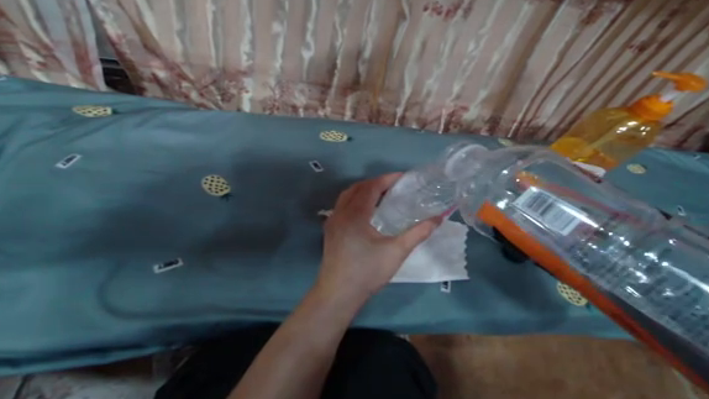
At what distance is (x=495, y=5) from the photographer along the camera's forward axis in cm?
78.0

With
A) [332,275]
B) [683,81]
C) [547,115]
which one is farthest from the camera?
[547,115]

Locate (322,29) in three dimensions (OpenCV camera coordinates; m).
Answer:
(-0.074, -0.502, 0.809)

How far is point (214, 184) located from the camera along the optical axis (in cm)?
47.5

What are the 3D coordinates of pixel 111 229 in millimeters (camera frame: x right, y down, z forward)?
(-238, 34, 420)

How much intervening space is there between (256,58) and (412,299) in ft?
2.553

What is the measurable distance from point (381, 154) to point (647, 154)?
554 mm

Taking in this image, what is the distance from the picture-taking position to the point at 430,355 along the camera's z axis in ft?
2.786

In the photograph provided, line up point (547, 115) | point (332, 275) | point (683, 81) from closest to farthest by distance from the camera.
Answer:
point (332, 275) < point (683, 81) < point (547, 115)

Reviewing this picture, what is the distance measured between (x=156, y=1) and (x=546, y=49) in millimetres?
839

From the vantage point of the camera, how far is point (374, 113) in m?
0.975

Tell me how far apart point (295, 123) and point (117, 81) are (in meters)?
0.766

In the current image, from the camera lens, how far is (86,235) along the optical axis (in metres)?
0.412

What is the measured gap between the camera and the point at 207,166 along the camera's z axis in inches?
19.27

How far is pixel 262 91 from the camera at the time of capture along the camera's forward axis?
94.7 cm

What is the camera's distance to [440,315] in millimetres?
440

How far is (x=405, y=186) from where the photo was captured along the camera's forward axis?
14.38 inches

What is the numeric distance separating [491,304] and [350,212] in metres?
0.250

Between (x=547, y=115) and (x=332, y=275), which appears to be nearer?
(x=332, y=275)

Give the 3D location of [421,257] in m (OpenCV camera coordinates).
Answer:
(0.078, 0.084, 0.476)

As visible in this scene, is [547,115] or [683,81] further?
[547,115]

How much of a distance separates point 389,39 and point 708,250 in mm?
803
